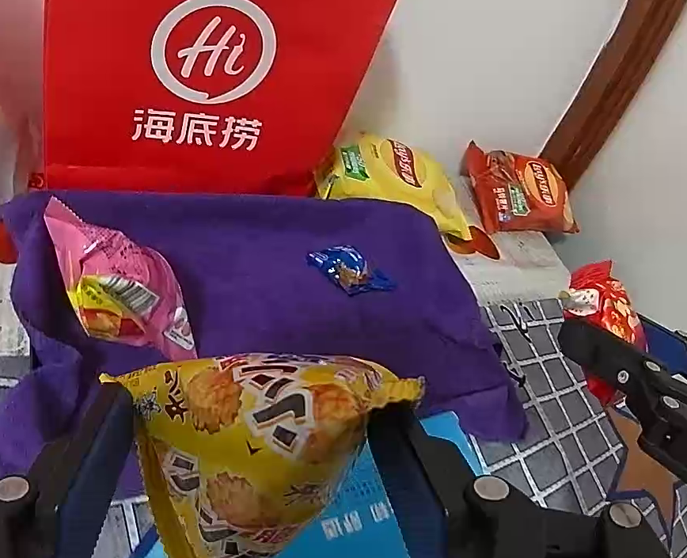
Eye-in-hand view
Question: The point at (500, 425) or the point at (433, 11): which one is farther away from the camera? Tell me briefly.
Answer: It would be the point at (433, 11).

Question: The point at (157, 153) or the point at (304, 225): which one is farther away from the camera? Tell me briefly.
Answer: It would be the point at (304, 225).

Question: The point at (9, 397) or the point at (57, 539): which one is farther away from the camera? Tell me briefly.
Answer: It would be the point at (9, 397).

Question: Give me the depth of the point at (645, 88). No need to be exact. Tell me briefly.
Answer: 58 cm or so.

